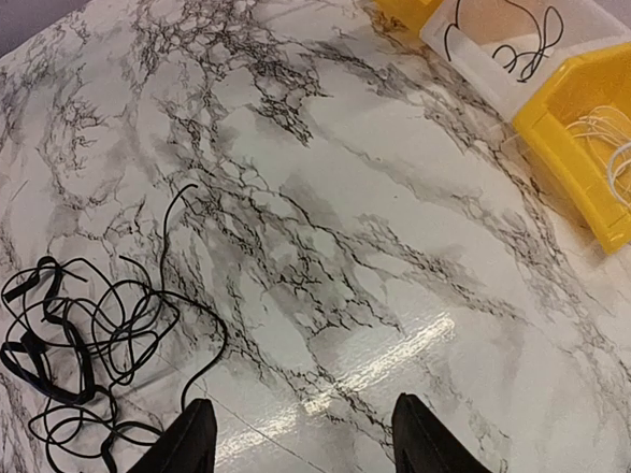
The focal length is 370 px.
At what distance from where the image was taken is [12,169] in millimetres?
306

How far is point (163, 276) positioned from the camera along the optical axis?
0.778 feet

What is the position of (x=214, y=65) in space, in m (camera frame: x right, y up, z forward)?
(-0.100, 0.171, 0.334)

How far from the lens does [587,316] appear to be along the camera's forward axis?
0.659 ft

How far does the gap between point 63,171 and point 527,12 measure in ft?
1.62

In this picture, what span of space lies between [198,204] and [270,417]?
0.15 meters

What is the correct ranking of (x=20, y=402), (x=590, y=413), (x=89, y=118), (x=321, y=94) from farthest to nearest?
(x=89, y=118) > (x=321, y=94) > (x=20, y=402) > (x=590, y=413)

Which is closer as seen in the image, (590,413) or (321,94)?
(590,413)

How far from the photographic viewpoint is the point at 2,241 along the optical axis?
0.27 meters

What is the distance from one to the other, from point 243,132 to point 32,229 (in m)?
0.21

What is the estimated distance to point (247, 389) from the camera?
0.20 meters

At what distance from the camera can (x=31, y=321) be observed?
0.23 meters

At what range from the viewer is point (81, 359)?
20.3 cm

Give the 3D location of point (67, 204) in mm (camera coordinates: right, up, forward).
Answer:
(-217, 27, 274)

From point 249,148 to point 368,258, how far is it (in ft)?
0.41

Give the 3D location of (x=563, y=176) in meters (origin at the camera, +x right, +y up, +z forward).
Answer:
(0.170, 0.040, 0.213)

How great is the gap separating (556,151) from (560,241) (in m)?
0.06

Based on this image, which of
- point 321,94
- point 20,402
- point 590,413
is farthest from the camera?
point 321,94

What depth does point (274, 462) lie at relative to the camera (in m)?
0.18

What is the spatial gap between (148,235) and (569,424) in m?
0.31

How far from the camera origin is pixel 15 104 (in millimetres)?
364

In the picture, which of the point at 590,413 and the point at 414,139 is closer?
the point at 590,413
